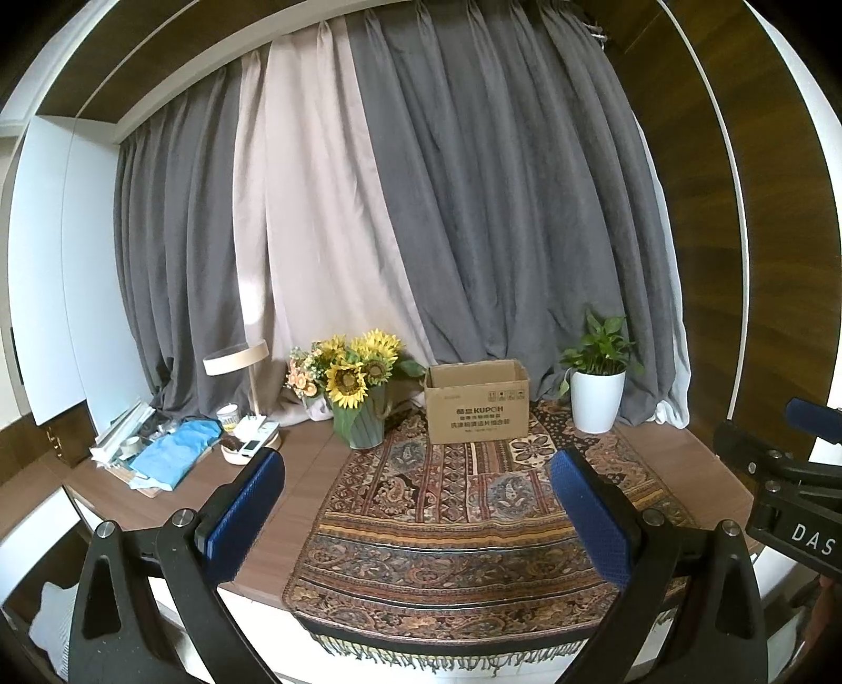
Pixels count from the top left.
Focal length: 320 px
To get the blue cloth @ (168, 459) more centred, should the arm rotate the camera a bit right?
(a) no
(b) yes
=> (a) no
Sweeping sideways from the photo's centre, which direction gets you to the edge without ever passing the blue cloth @ (168, 459), right or left?
(a) left
(b) right
=> (b) right
